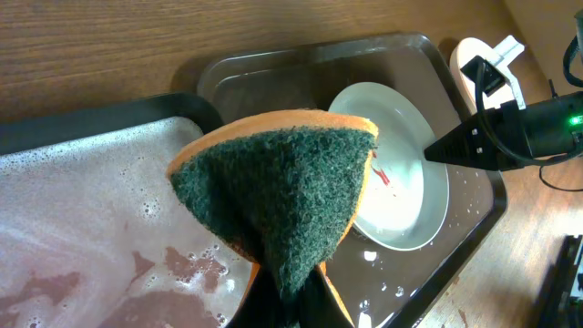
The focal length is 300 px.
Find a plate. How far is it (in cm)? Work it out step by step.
Location: (404, 205)
Endpoints: (375, 83), (412, 249)
Span in the image = √((412 - 375)² + (249 - 83)²) = 170 px
Actual span ≈ 19.1 cm
Distance from the camera = focal length · actual span / span in the image = 300 · 19.1 / 170 = 33.7 cm
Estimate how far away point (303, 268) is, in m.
0.074
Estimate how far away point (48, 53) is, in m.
0.203
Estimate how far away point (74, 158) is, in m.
0.182
